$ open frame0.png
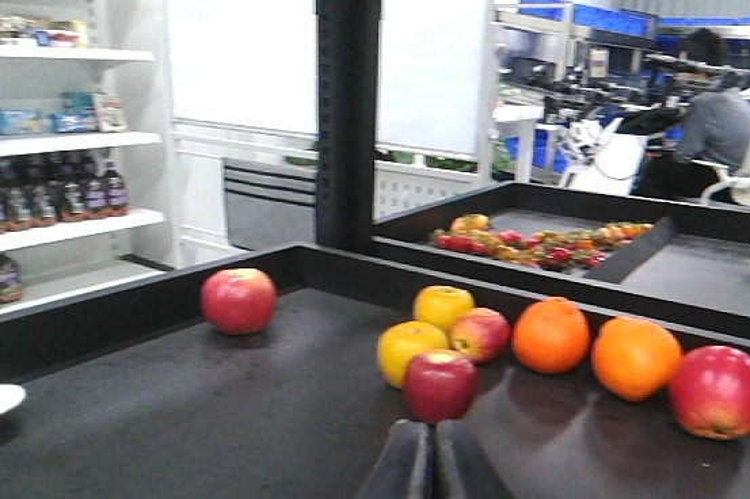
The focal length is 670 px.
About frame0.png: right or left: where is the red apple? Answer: Right.
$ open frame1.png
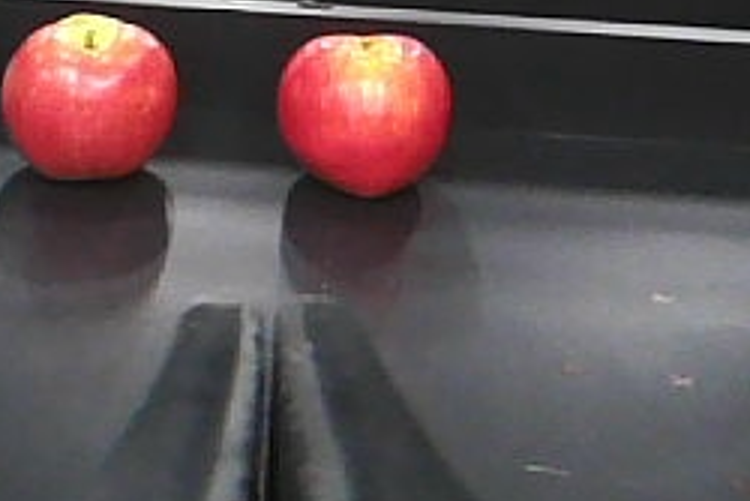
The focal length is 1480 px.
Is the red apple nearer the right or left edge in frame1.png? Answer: Left.
